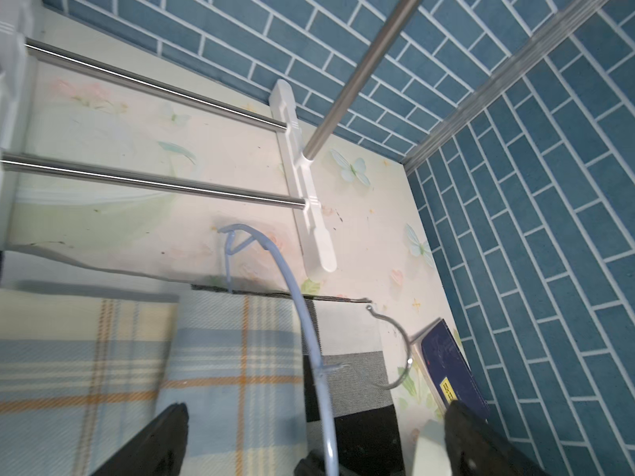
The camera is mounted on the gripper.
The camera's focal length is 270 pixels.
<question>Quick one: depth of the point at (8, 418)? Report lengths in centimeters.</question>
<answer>18.6 centimeters.</answer>
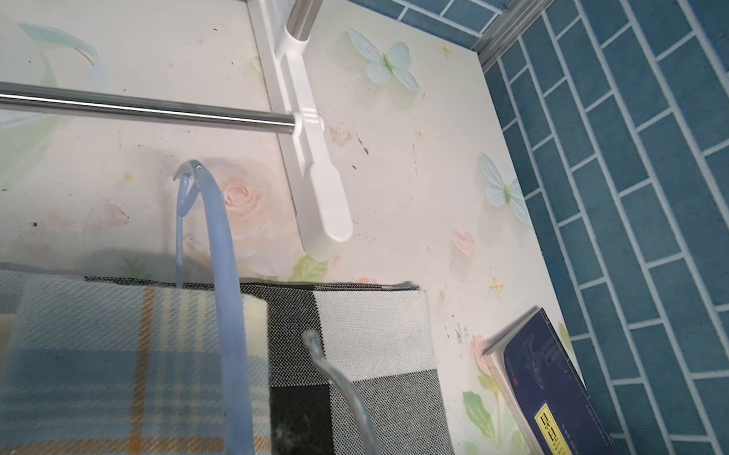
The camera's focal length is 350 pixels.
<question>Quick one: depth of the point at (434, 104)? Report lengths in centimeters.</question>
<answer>54.7 centimeters.</answer>
